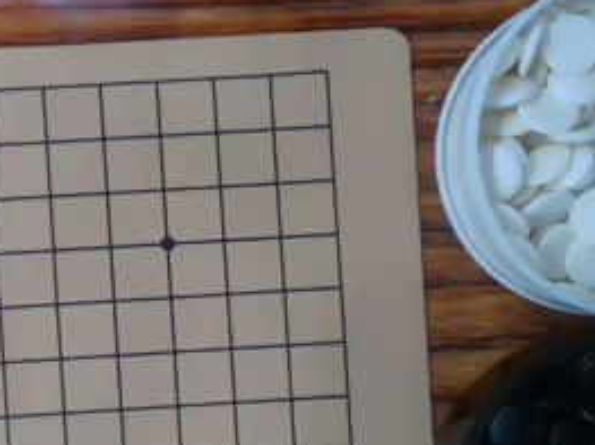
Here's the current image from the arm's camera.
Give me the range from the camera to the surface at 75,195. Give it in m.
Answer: 0.411 m.
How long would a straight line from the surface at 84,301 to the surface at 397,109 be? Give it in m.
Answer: 0.151 m.
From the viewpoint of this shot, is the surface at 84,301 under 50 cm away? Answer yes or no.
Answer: Yes.
